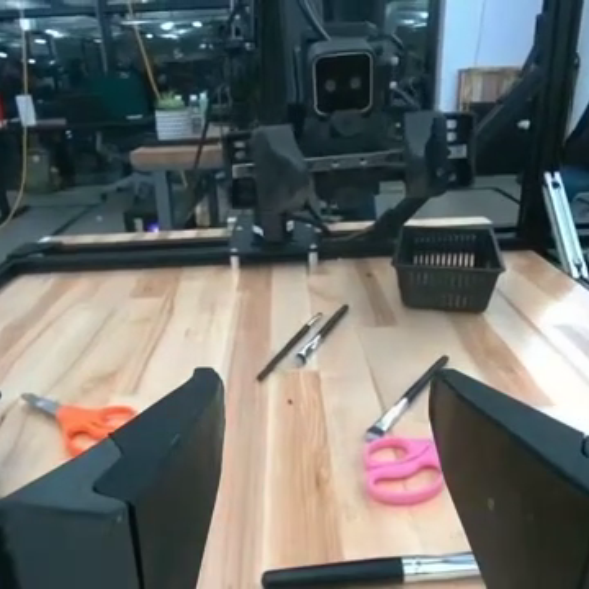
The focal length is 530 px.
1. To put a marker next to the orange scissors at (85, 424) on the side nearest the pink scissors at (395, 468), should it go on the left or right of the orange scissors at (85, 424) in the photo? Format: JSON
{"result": "right"}
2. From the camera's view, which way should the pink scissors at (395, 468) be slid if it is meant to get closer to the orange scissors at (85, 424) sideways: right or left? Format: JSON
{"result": "left"}
